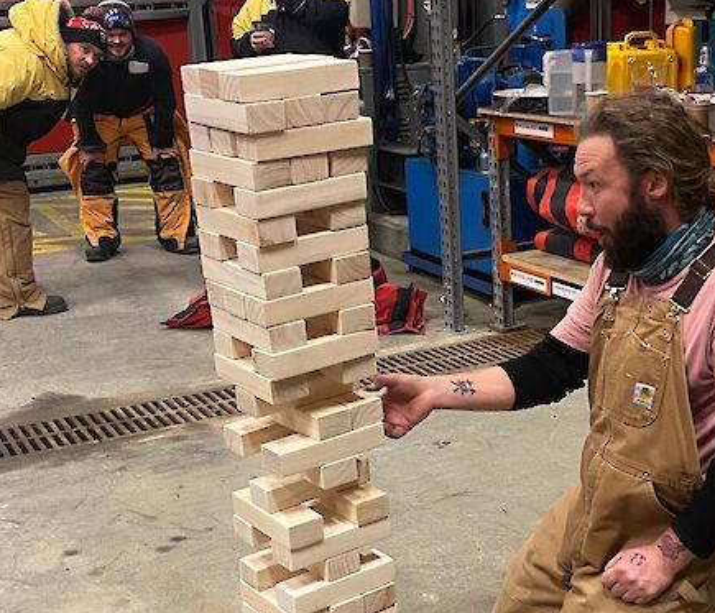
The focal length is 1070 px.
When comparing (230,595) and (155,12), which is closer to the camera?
(230,595)

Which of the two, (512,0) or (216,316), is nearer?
(216,316)

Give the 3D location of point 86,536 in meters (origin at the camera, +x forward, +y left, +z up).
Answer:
(3.16, 0.79, -0.67)

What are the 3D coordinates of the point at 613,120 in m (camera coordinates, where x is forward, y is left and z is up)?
(1.99, -0.48, 0.35)

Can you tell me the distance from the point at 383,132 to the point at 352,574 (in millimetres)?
4625

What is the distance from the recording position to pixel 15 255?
17.6 ft

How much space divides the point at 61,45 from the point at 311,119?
3537 mm

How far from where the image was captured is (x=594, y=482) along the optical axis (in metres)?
2.18

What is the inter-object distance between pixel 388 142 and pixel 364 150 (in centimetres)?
451

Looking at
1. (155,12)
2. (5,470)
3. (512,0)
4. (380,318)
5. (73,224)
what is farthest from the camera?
(155,12)

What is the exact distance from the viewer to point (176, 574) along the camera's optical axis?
2.92 m

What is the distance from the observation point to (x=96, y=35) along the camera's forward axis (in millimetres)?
5055

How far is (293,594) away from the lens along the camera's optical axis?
77.3 inches

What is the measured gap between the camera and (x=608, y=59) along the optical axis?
13.5ft

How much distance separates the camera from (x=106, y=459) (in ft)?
12.1

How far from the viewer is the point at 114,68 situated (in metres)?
5.97

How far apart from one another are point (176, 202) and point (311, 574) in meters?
4.80

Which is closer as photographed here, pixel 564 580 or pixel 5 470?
pixel 564 580

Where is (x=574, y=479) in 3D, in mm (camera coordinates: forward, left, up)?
(3316, -670, -533)

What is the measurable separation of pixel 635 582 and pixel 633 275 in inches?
23.4

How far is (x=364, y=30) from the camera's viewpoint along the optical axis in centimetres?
691

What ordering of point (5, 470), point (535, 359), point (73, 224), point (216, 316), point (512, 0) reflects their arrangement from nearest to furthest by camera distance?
1. point (216, 316)
2. point (535, 359)
3. point (5, 470)
4. point (512, 0)
5. point (73, 224)

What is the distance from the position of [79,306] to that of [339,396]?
12.4ft
